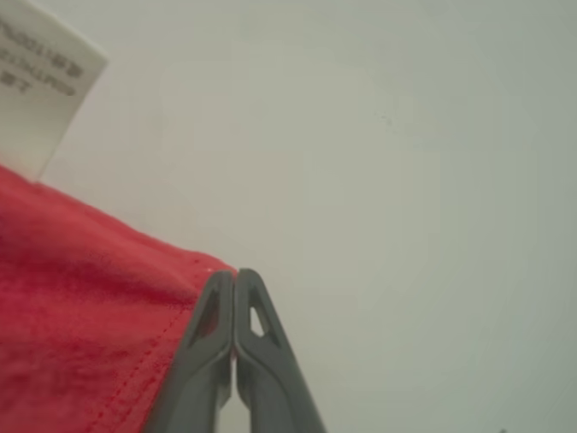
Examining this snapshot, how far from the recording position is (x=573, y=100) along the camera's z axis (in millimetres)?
259

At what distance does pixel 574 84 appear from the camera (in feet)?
0.848

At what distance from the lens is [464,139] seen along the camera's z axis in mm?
247

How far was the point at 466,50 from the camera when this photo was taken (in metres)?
0.242

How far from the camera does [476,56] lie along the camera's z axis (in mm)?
244

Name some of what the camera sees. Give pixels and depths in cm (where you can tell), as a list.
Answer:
- red hem (107, 430)
- white care label (9, 77)
- pale wall (514, 146): 25.4 cm

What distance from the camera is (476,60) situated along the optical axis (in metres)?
0.244

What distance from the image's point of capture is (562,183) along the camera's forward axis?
0.262m
